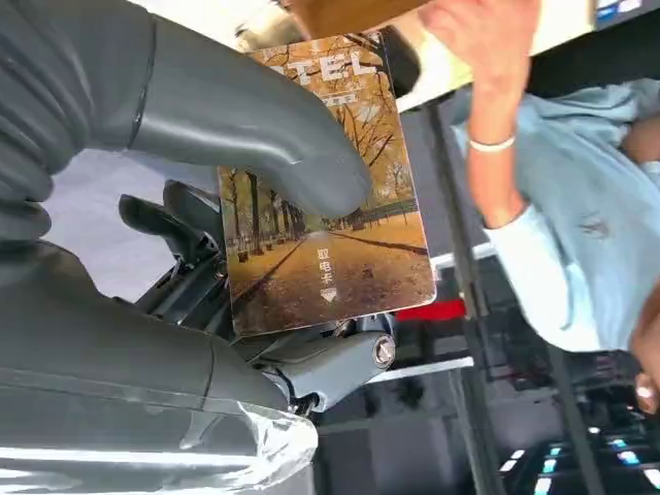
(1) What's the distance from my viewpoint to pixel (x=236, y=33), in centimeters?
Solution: That's 45.0 centimeters.
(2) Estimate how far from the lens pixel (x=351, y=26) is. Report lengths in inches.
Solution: Roughly 12.0 inches from the viewpoint.
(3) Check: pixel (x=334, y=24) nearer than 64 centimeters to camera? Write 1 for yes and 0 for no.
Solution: 1
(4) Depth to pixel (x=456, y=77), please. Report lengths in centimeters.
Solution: 55.4 centimeters, roughly.
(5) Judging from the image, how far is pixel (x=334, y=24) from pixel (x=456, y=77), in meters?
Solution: approx 0.295 meters
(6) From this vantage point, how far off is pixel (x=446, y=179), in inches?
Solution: Roughly 57.0 inches from the viewpoint.
